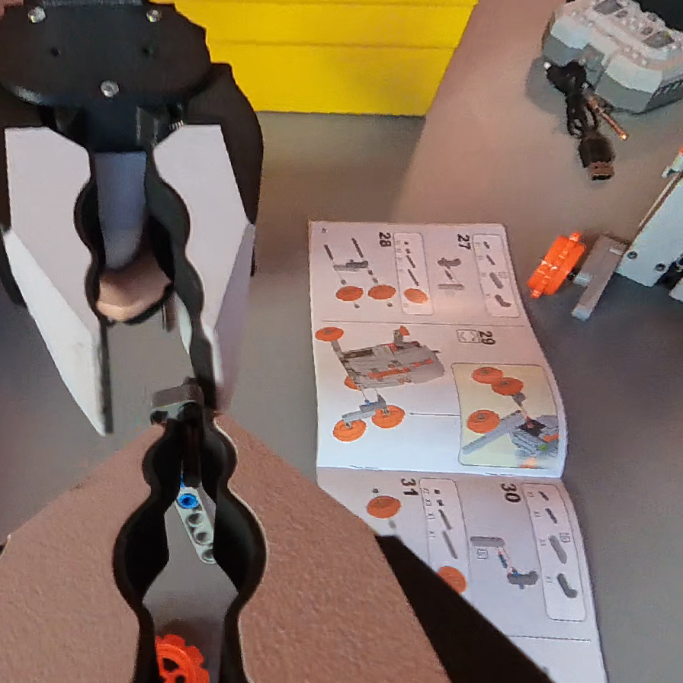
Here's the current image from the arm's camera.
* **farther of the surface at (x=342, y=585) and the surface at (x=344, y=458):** the surface at (x=344, y=458)
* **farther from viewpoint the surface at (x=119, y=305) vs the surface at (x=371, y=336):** the surface at (x=371, y=336)
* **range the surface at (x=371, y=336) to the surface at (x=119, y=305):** 16.8 cm
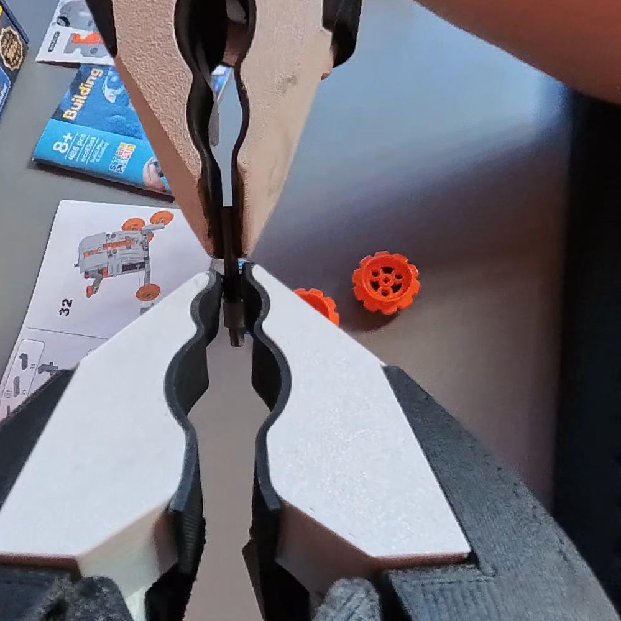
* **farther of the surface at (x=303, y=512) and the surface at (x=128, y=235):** the surface at (x=128, y=235)
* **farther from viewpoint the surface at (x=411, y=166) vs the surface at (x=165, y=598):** the surface at (x=411, y=166)
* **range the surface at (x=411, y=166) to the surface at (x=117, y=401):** 31.2 cm
